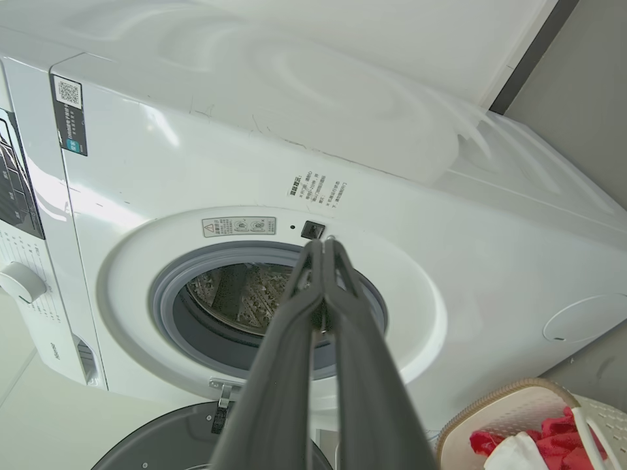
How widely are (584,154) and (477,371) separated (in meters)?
0.449

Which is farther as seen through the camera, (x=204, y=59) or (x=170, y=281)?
(x=170, y=281)

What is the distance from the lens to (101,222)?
1.103 feet

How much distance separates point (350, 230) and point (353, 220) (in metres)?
0.033

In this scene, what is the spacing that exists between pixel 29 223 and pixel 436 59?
33.06 inches

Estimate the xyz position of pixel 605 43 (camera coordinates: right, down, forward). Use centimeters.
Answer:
(56.2, -37.0, 57.9)

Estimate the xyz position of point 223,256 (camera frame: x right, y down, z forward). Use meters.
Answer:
(-0.107, 0.025, 0.386)

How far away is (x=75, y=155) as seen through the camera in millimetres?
287

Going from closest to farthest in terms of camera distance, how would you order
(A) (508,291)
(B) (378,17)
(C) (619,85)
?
1. (A) (508,291)
2. (C) (619,85)
3. (B) (378,17)

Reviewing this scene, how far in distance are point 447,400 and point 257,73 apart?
0.622 meters

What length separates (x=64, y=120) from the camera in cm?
26.6

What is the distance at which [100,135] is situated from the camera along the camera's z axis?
0.273 metres

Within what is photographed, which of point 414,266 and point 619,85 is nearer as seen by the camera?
point 414,266

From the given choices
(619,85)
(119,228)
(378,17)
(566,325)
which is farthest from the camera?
(378,17)

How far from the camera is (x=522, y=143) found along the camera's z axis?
23.49 inches

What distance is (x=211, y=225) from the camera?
1.169 ft

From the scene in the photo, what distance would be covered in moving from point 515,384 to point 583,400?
76mm

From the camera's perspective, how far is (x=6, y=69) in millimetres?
243

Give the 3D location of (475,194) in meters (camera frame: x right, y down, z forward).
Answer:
(0.161, -0.040, 0.318)

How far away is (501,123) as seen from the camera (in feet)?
2.193

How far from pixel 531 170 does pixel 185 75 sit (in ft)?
1.575

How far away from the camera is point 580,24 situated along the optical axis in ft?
2.117

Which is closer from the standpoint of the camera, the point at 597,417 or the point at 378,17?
the point at 597,417
